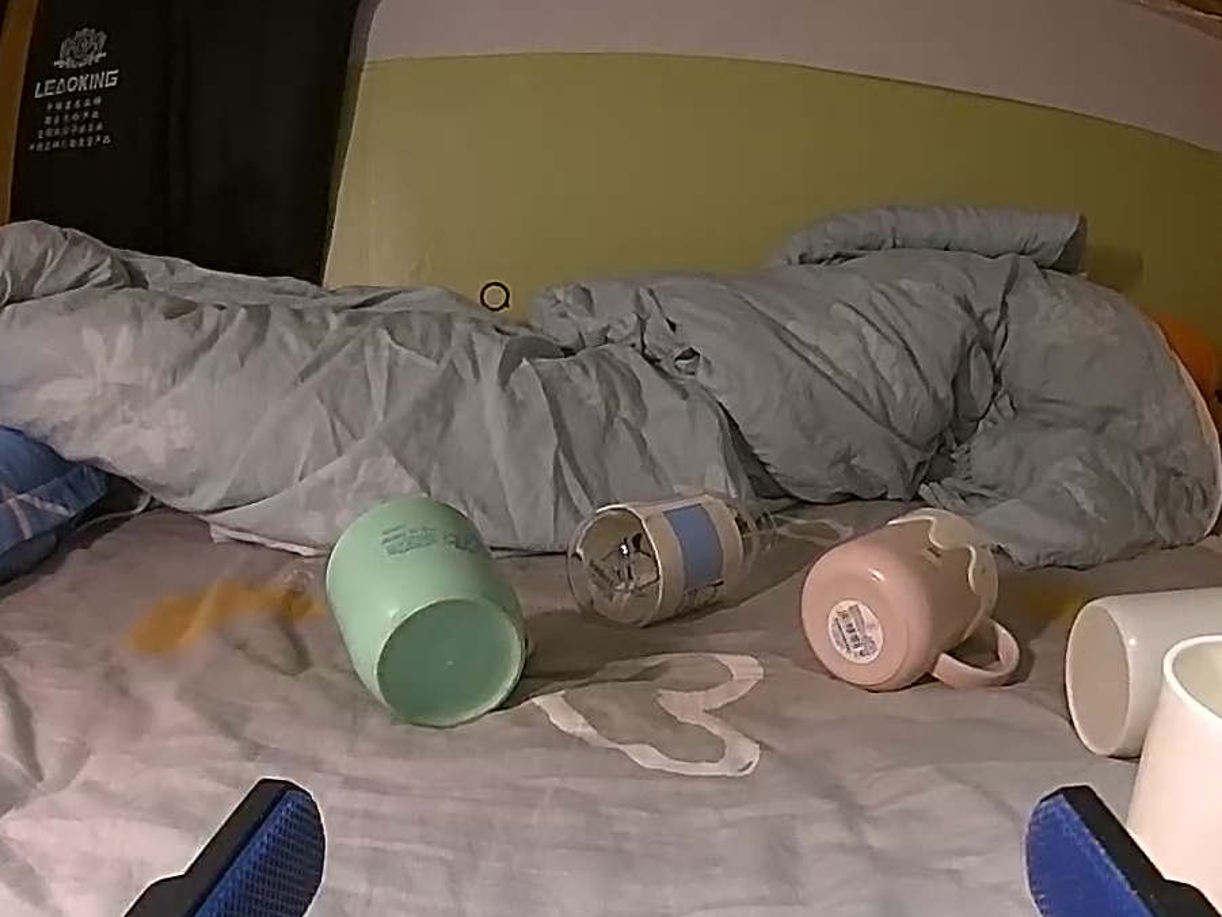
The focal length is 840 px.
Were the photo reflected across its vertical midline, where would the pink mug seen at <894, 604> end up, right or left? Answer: Left
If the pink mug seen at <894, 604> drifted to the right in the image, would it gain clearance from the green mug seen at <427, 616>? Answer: Yes
